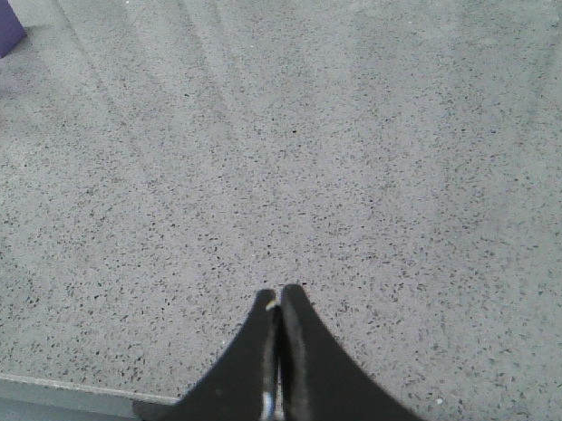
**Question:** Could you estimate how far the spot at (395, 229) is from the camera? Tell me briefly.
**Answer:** 285 millimeters or so.

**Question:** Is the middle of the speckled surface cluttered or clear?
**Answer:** The middle of the surface is clear.

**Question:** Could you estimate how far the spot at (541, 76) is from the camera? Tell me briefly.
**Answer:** About 364 millimeters.

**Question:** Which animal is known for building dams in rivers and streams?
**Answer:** The beaver

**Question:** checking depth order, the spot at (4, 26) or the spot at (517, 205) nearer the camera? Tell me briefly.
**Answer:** Should be the spot at (517, 205).

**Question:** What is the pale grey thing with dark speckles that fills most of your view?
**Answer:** A speckled tabletop or countertop

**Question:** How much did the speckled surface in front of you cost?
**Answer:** I can't tell from the photo

